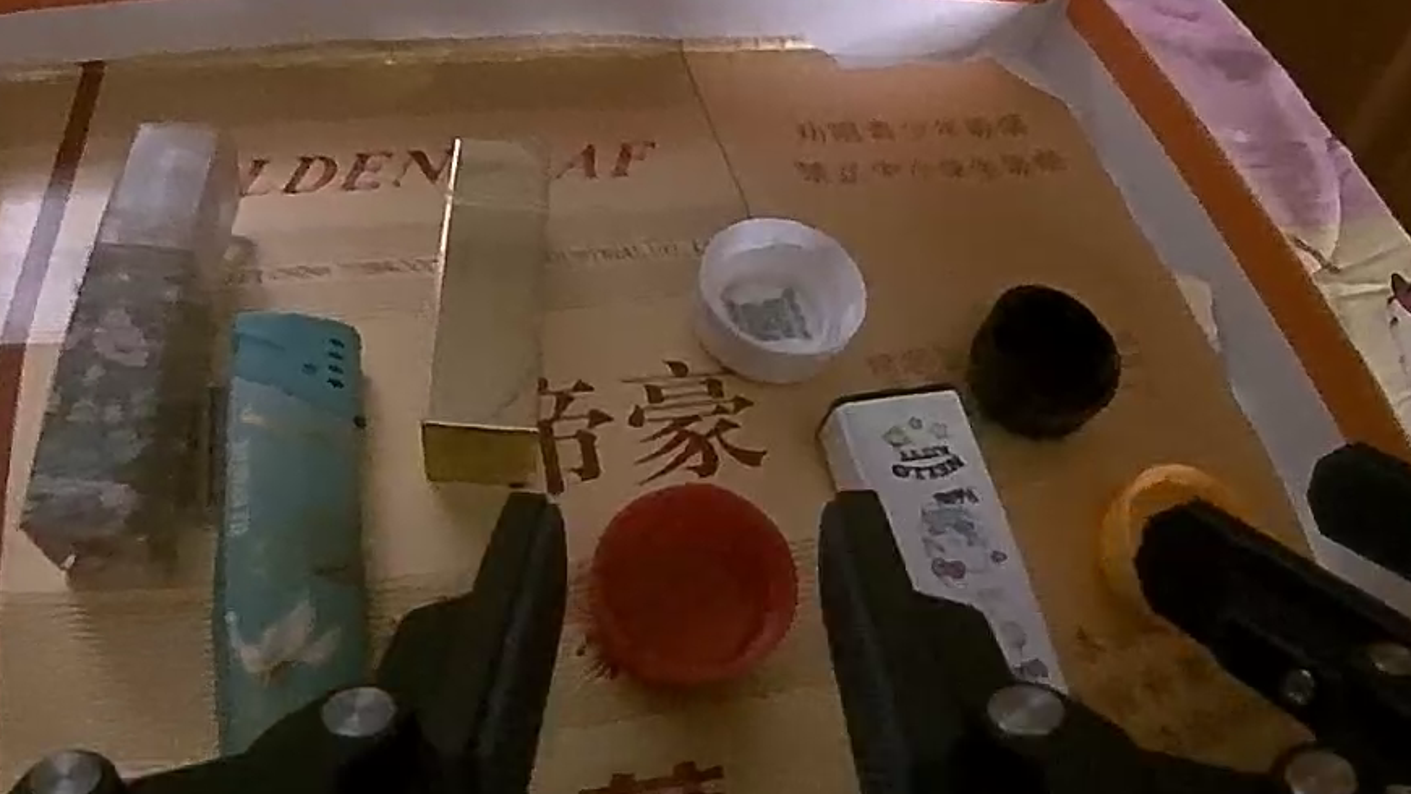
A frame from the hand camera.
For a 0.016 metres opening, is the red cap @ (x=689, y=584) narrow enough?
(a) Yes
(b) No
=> (b)
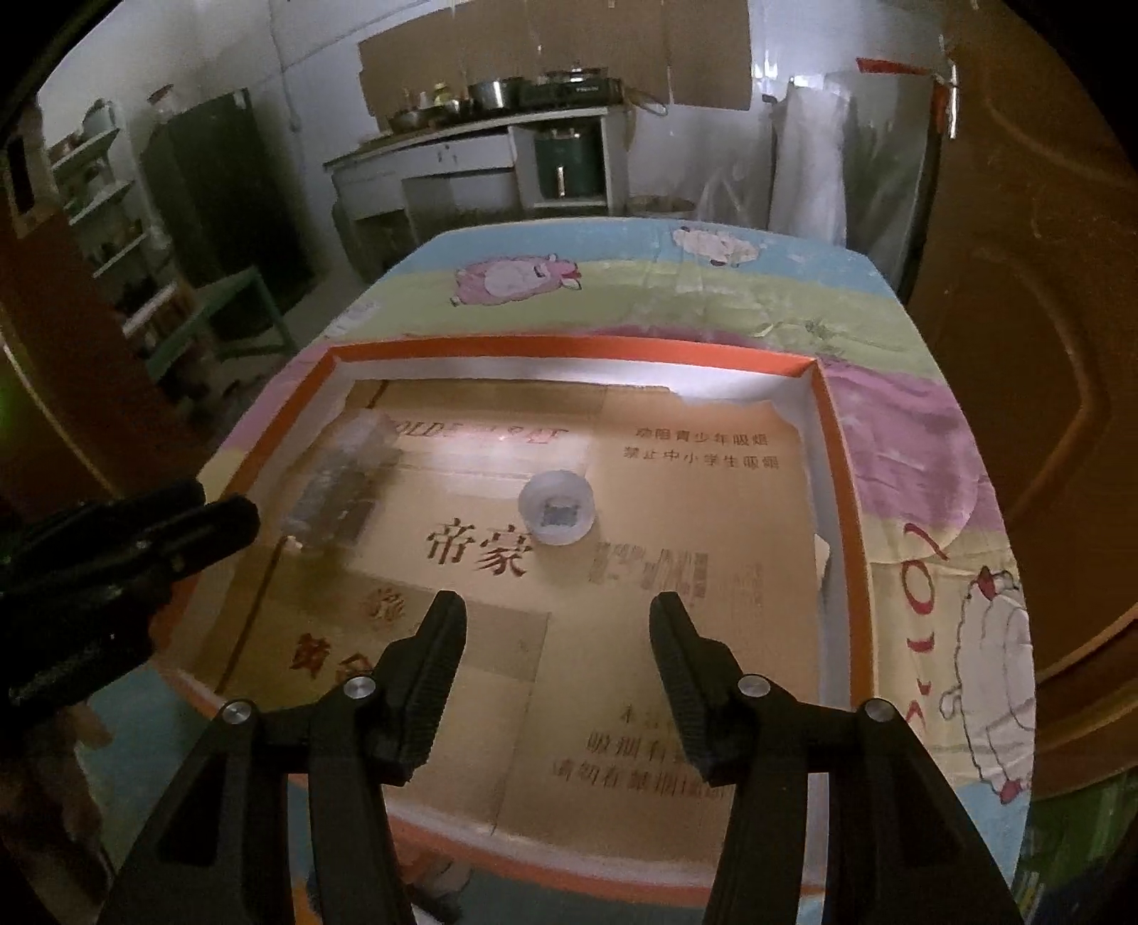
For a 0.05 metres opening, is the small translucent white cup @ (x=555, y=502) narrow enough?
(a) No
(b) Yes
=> (b)
